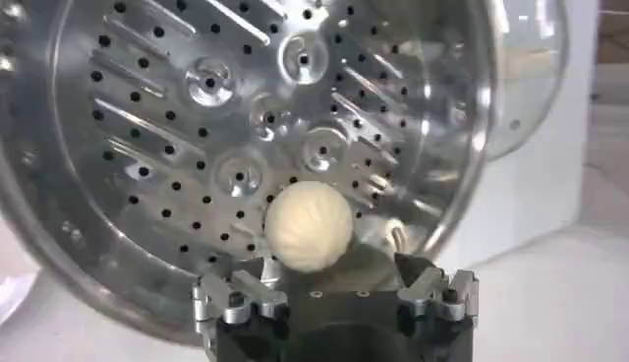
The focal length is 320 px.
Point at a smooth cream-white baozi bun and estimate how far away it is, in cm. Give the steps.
Position in the image: (309, 222)
Opposite edges: (309, 182), (309, 271)
Size in the image = 271 − 182 = 89 px
True size ≈ 6.9 cm
Distance from the camera = focal length × true size / size in the image = 320 × 6.9 / 89 = 24.8 cm
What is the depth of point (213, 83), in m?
0.23
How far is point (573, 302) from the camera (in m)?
0.46
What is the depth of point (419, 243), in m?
0.25
